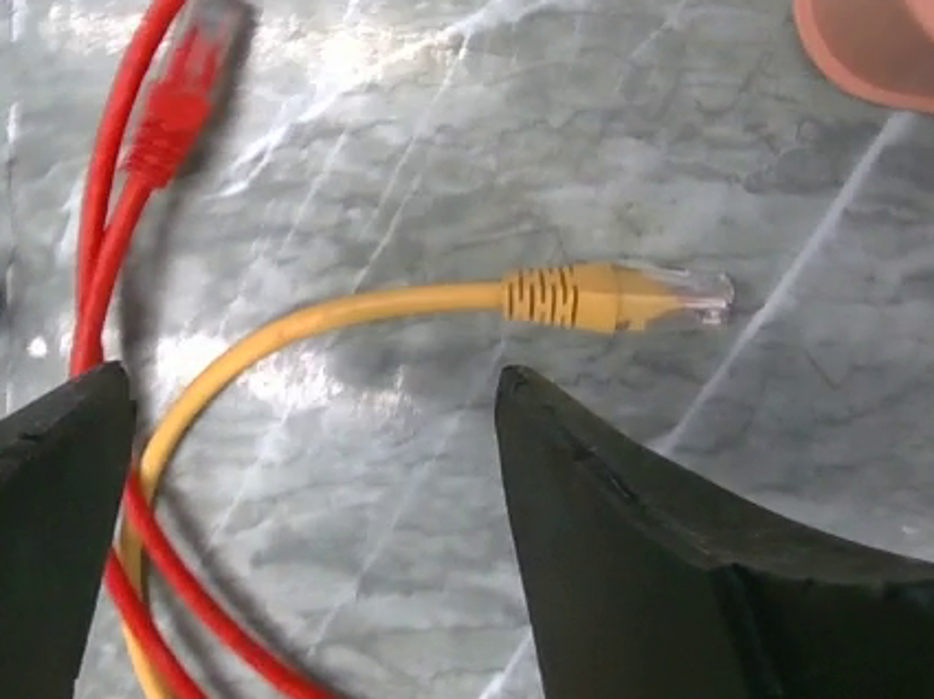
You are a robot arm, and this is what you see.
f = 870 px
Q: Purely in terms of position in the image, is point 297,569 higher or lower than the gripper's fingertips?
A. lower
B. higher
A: A
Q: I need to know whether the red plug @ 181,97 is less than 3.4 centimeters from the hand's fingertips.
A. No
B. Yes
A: A
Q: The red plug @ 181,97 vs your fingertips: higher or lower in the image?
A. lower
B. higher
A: B
